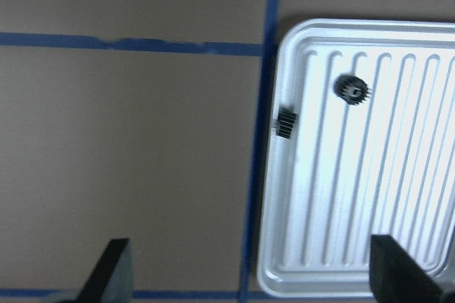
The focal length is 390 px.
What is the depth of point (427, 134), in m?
0.335
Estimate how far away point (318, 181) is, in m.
0.346
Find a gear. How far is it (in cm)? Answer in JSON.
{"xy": [349, 87], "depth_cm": 31.1}
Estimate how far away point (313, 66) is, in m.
0.312
